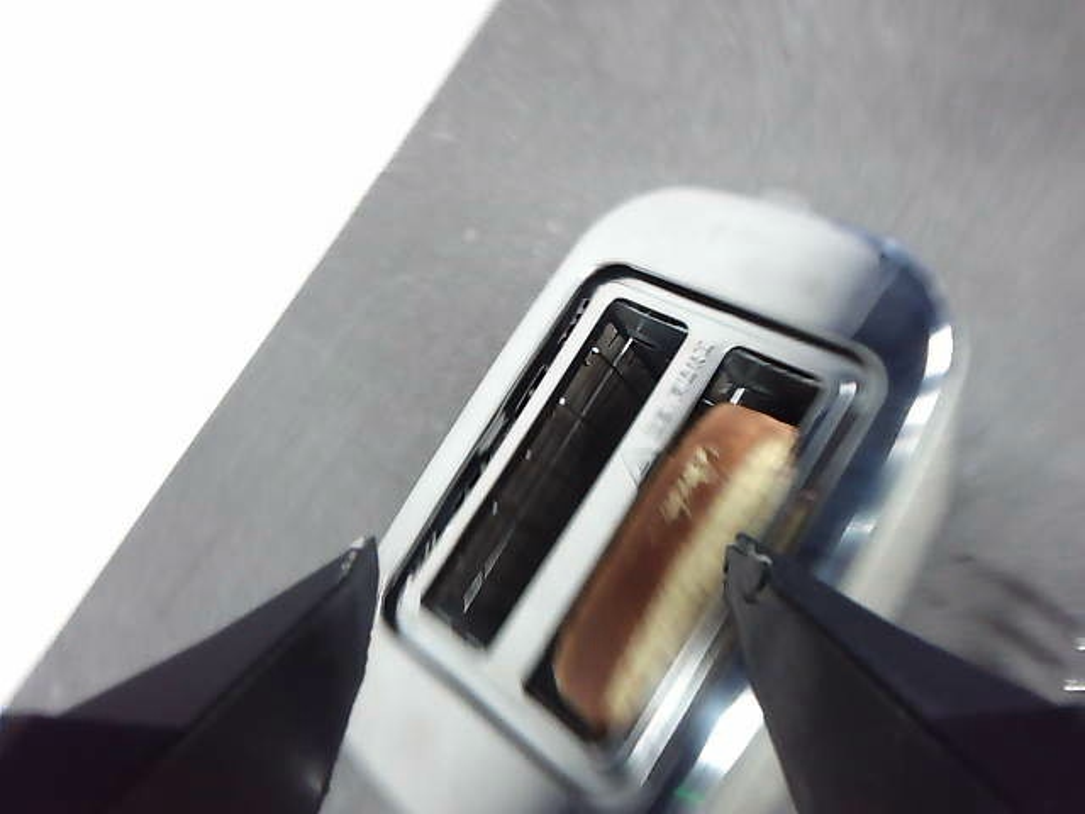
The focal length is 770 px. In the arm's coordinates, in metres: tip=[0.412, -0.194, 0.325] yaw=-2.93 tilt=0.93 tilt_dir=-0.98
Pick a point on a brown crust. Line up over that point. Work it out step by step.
Brown crust: pixel (653, 535)
Where the gripper would land: (841, 725)
Offset right in the picture ≈ -0.012 m
Offset up in the picture ≈ 0.032 m
Picture right, in the arm's axes = (cos(yaw), sin(yaw)) = (cos(-2.93), sin(-2.93)) = (-0.978, -0.210)
Picture up, in the arm's axes = (-sin(yaw), cos(yaw)) = (0.210, -0.978)
Move = offset right · picture right + offset up · picture up = -0.012 · (-0.978, -0.210) + 0.032 · (0.210, -0.978) = (0.018, -0.029) m
Goal = tip + move = (0.412, -0.194) + (0.018, -0.029) = (0.430, -0.223) m
Length of the move = √(0.018² + (-0.029)²) = 0.034 m
Already lined up (within 0.02 m)? 0.034 ≥ 0.02, so no
